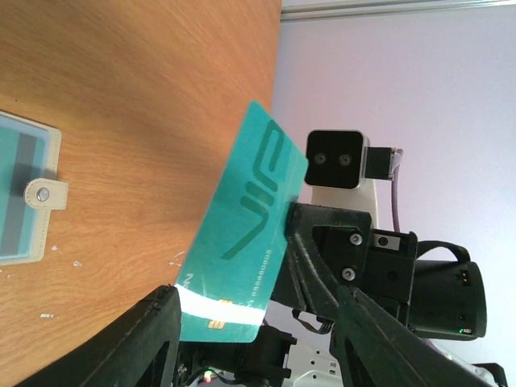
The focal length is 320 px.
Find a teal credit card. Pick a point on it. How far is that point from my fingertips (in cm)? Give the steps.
Where the fingertips would meet: pixel (257, 302), depth ≈ 9.5 cm
Teal credit card: pixel (226, 278), depth ≈ 11.4 cm
Forward = object depth - fingertip depth = 11.4 - 9.5 = 1.9 cm
Right of the fingertips ≈ -1.1 cm
Down from the fingertips ≈ -0.2 cm
Straight-line distance = √(forward² + right² + down²) = √(1.9² + (-1.1)² + (-0.2)²) = 2.2 cm
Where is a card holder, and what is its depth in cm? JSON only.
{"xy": [33, 193], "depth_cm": 21.2}
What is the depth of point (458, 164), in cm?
70.7
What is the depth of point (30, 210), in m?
0.227
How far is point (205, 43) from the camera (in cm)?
46.5
